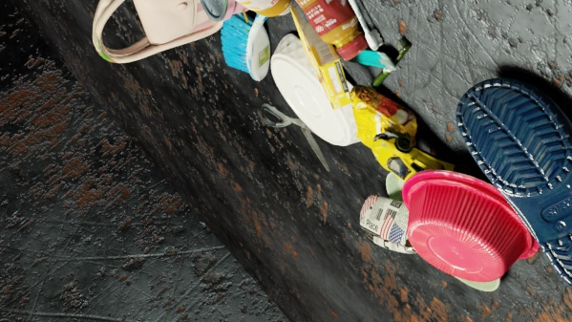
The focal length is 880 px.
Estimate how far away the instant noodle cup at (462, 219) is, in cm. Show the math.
Edge pixels: (408, 241), (536, 241)
Actual span ≈ 16.7 cm
Span in pixels = 536 - 408 = 128 px
Depth = focal length · actual span / span in pixels = 880 · 16.7 / 128 = 114.8 cm
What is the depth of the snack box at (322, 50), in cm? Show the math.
Edge pixels: (294, 1), (346, 105)
Actual span ≈ 16.2 cm
Span in pixels = √((346 - 294)² + (105 - 1)²) = 116 px
Depth = focal length · actual span / span in pixels = 880 · 16.2 / 116 = 122.9 cm
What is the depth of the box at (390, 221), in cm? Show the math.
Edge pixels: (387, 197), (387, 249)
Actual span ≈ 8.1 cm
Span in pixels = 249 - 197 = 52 px
Depth = focal length · actual span / span in pixels = 880 · 8.1 / 52 = 137.1 cm
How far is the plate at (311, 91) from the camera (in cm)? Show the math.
Edge pixels: (280, 40), (359, 142)
Actual span ≈ 20.1 cm
Span in pixels = √((359 - 280)² + (142 - 40)²) = 129 px
Depth = focal length · actual span / span in pixels = 880 · 20.1 / 129 = 137.1 cm
